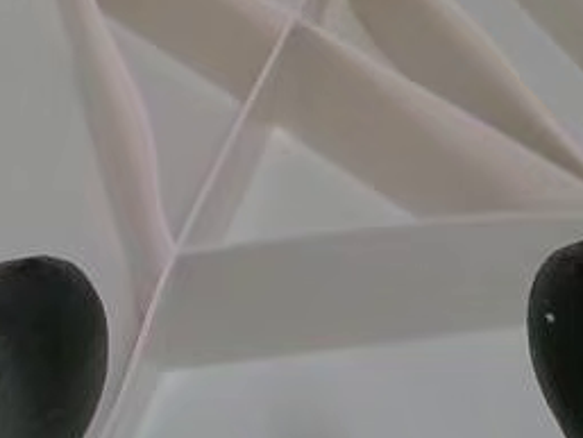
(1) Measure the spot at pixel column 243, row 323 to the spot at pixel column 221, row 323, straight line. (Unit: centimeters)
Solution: 0.4 centimeters
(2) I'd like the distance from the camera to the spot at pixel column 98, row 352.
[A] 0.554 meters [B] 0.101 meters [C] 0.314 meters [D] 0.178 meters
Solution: [B] 0.101 meters
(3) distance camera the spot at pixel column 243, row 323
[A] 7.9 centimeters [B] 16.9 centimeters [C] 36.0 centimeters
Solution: [B] 16.9 centimeters
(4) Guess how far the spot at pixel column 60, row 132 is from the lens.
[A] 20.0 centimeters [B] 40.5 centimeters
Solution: [A] 20.0 centimeters
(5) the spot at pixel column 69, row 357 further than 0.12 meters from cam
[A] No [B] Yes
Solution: [A] No
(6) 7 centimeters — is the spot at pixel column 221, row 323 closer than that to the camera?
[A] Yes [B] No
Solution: [B] No
